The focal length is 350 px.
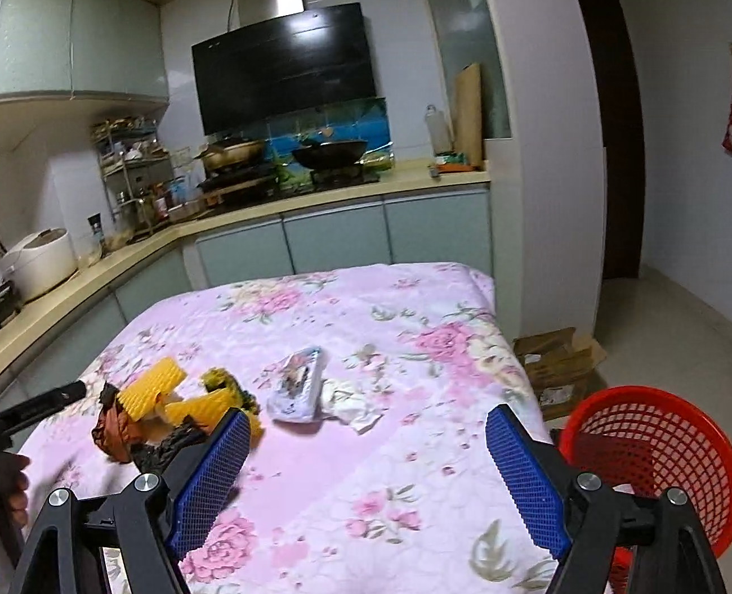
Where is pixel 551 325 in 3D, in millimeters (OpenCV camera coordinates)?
(633, 90, 1062)

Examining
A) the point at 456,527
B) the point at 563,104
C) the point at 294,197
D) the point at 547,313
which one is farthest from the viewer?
the point at 294,197

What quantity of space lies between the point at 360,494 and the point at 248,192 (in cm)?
131.8

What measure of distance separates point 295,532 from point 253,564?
0.127 feet

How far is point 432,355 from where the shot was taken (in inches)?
13.95

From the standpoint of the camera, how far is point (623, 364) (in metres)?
1.17

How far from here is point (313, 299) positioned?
1.768 feet

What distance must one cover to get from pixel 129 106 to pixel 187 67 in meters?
0.41

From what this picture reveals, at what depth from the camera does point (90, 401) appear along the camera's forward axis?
1.201 feet

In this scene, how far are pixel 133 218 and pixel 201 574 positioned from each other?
1.54m

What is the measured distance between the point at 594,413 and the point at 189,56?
6.868 feet

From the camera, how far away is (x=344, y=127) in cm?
155.1

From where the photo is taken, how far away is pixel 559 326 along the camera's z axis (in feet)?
3.49

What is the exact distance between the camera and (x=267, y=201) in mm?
1222

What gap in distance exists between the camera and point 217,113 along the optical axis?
1389 millimetres

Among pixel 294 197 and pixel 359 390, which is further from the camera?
pixel 294 197

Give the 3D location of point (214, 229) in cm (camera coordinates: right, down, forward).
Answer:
(-56.4, -26.1, 119.9)

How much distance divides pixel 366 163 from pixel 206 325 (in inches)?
51.36

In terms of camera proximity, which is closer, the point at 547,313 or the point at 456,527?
the point at 456,527

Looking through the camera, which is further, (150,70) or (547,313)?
(150,70)

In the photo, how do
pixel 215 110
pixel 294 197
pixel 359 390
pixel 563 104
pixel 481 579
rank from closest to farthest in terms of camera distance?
1. pixel 481 579
2. pixel 359 390
3. pixel 563 104
4. pixel 294 197
5. pixel 215 110

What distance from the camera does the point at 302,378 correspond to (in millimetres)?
308

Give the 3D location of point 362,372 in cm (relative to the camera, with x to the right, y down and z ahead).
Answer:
(-0.3, 7.8, 35.3)
